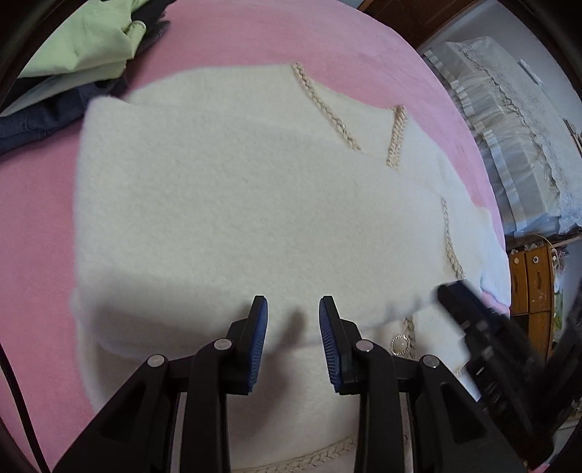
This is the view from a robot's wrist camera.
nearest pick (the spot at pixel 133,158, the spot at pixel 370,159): The spot at pixel 133,158
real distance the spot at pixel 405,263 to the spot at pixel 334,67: 34.3 cm
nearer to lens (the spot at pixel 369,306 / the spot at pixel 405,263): The spot at pixel 369,306
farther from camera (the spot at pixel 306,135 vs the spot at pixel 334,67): The spot at pixel 334,67
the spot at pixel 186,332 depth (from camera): 12.7 cm
